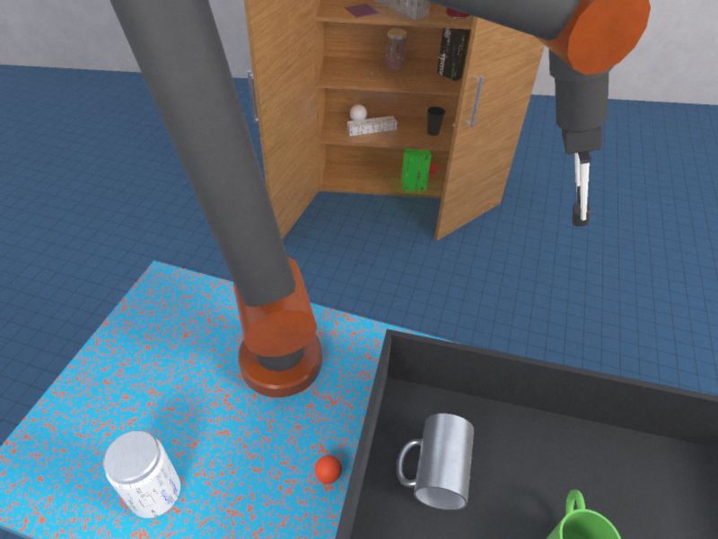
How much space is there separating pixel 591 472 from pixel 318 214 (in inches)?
59.90

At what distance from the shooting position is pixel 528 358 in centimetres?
80.1

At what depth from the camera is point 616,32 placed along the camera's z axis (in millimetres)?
641

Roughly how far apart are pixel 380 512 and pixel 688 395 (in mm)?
465

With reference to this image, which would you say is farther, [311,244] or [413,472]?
[311,244]

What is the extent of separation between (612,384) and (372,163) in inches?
68.07

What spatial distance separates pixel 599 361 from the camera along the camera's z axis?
5.572 ft

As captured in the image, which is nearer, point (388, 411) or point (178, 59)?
point (178, 59)

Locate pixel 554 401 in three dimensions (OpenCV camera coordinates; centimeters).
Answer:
(30.5, 20.6, 84.8)

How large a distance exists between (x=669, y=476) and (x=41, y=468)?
3.026 feet

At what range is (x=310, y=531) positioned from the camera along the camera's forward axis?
0.740m

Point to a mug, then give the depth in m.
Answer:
[442, 463], 0.734 m

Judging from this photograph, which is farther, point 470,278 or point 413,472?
point 470,278

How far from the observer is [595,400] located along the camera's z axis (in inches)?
32.36

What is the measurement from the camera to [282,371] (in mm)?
872

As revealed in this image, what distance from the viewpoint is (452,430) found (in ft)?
2.514

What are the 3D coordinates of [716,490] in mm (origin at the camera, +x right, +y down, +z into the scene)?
(523, 323, 792)

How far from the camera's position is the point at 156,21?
0.453 meters
